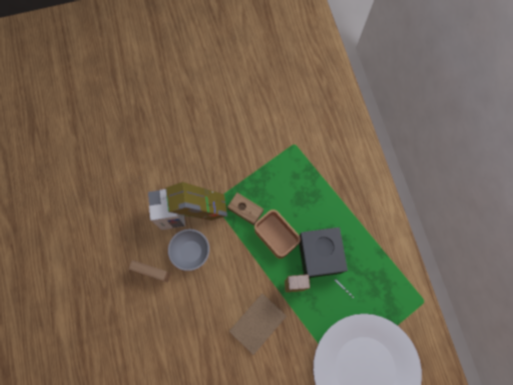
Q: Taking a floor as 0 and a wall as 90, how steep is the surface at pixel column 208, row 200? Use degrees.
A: Roughly 62°.
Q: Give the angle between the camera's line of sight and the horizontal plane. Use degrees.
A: Roughly 75°.
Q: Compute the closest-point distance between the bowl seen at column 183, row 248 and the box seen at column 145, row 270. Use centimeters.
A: Roughly 1.9 centimeters.
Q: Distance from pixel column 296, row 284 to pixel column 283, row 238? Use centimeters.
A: Roughly 16.1 centimeters.
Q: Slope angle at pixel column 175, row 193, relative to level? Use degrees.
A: Roughly 28°.
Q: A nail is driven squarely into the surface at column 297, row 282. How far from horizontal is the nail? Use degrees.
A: Roughly 90°.
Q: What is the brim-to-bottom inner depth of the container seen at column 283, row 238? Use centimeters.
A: Roughly 4.5 centimeters.
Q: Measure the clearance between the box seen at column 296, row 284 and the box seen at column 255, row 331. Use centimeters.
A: Roughly 3.7 centimeters.
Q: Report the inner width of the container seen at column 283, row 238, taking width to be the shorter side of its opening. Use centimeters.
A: Roughly 5.6 centimeters.
